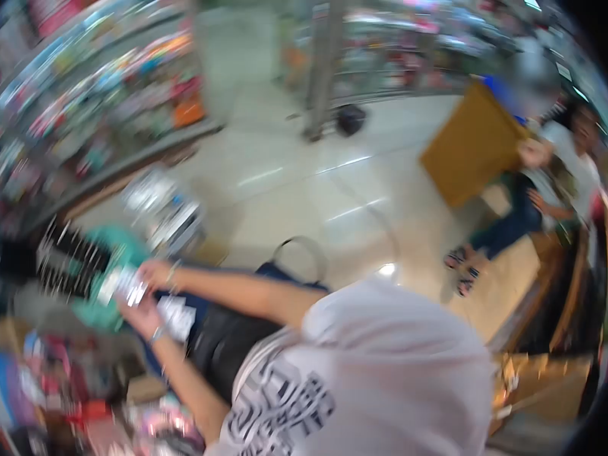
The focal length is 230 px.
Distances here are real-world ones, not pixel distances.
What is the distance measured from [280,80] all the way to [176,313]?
5.543 feet

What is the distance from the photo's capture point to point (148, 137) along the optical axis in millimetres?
1045

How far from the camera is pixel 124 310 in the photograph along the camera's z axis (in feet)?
1.282

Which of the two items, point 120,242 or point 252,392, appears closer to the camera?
point 252,392

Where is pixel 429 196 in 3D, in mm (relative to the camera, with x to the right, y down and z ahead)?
(678, -170, 1121)

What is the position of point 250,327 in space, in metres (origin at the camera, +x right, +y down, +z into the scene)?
(-0.083, 0.159, 0.343)

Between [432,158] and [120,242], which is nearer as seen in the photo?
[120,242]

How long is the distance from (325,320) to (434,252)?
1.095 m

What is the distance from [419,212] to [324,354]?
3.759 feet

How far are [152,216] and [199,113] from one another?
0.878 m

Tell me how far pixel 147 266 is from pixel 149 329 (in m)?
0.152

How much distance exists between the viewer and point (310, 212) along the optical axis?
1.222 meters

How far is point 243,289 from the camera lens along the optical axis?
1.210 ft

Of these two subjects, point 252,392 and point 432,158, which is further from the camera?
point 432,158

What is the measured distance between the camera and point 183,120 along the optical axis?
1.122 metres

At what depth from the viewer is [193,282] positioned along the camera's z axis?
1.299 ft

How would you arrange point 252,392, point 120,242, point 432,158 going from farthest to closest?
1. point 432,158
2. point 120,242
3. point 252,392

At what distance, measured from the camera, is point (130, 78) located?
0.741 meters

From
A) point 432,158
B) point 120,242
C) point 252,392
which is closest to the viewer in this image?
point 252,392

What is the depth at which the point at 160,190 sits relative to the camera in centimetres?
66.7

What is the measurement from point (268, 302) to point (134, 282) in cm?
33.0

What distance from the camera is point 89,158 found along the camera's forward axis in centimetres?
90.1

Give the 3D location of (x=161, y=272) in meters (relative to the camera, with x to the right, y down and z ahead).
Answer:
(-0.312, 0.100, 0.441)
